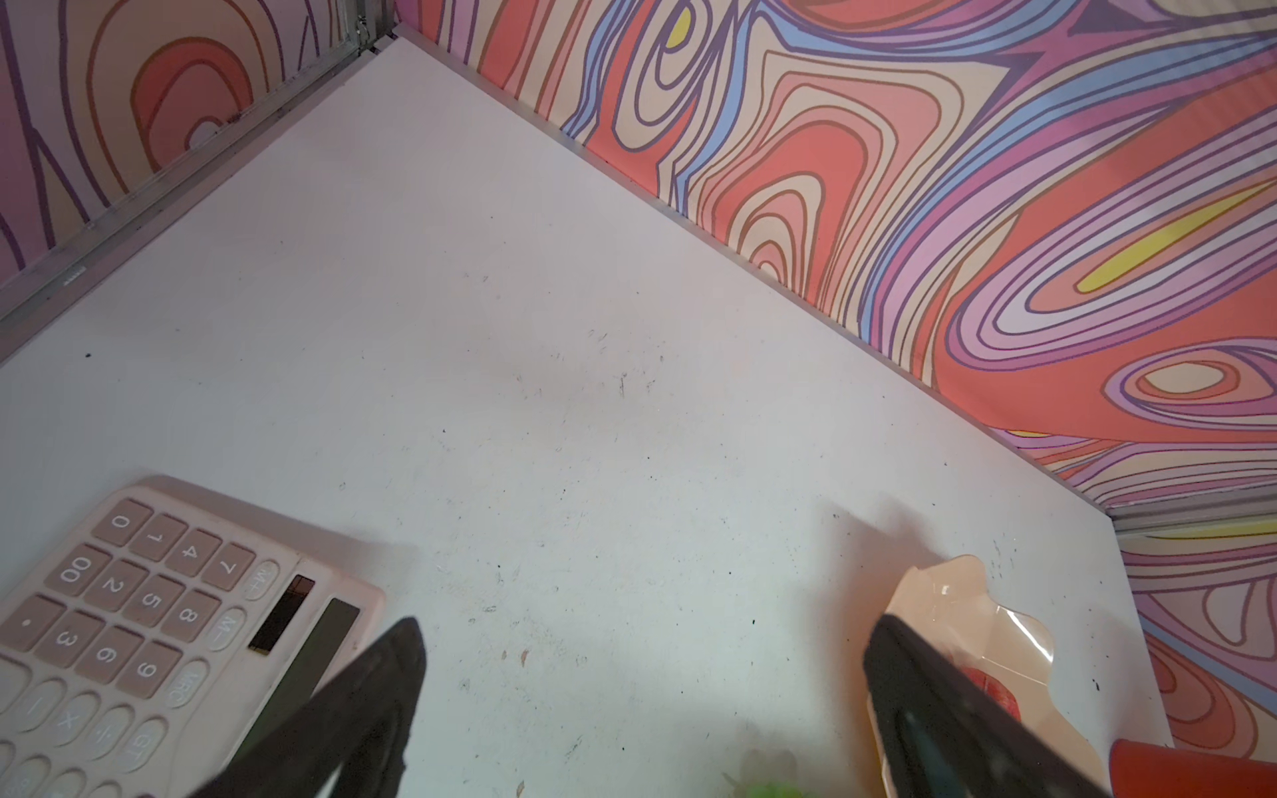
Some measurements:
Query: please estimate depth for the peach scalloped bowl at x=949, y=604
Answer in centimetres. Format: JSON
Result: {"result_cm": 42.5}
